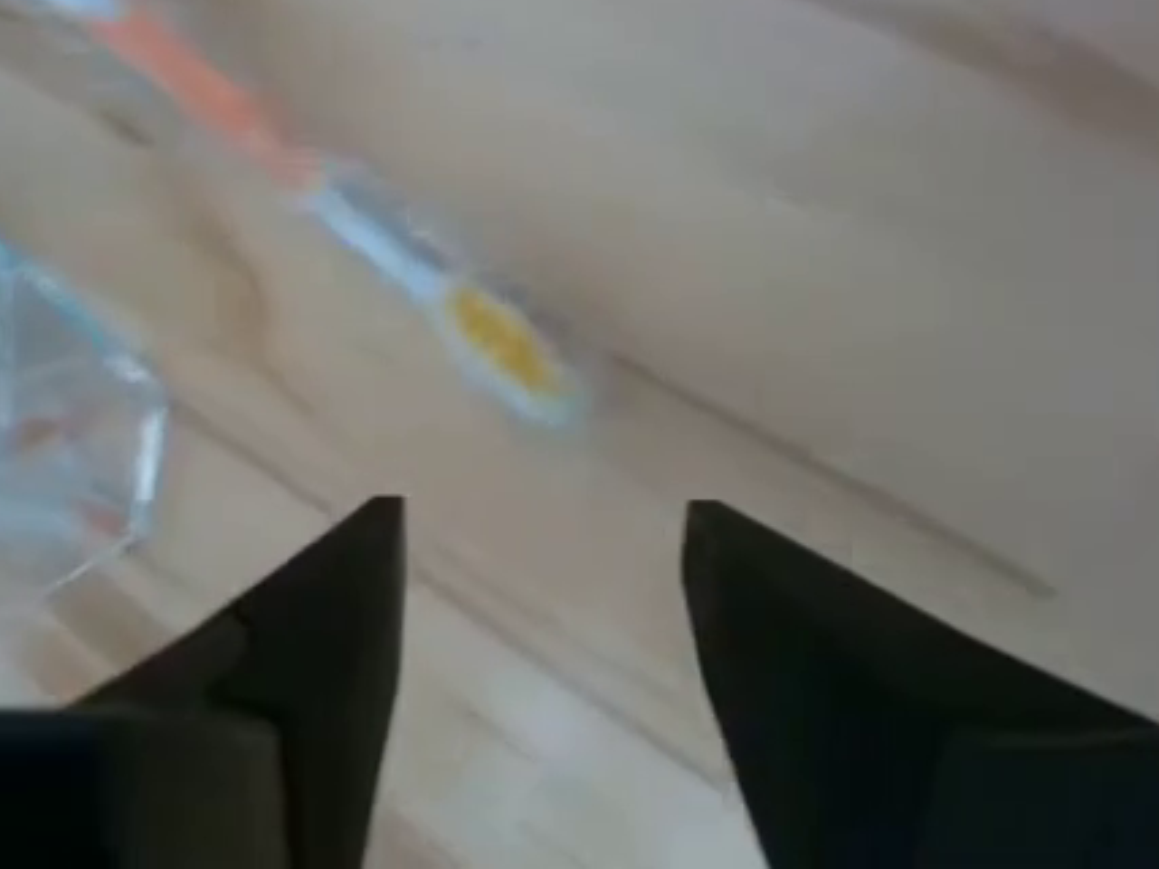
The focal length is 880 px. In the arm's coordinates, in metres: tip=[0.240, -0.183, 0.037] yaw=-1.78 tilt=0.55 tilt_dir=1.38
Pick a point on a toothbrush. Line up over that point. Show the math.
Toothbrush: pixel (511, 362)
Spot straight below the gripper: (677, 403)
Gap right in the image ≈ -0.032 m
Gap up in the image ≈ 0.001 m
Image right, in the arm's axes = (cos(yaw), sin(yaw)) = (cos(-1.78), sin(-1.78)) = (-0.208, -0.978)
Image up, in the arm's axes = (-sin(yaw), cos(yaw)) = (0.978, -0.208)
Move = gap right · image right + gap up · image up = -0.032 · (-0.208, -0.978) + 0.001 · (0.978, -0.208) = (0.008, 0.031) m
New position = tip + move = (0.240, -0.183) + (0.008, 0.031) = (0.248, -0.152) m
Length of the move = √(0.008² + 0.031²) = 0.032 m
Already lined up (within 0.02 m)? 0.032 ≥ 0.02, so no
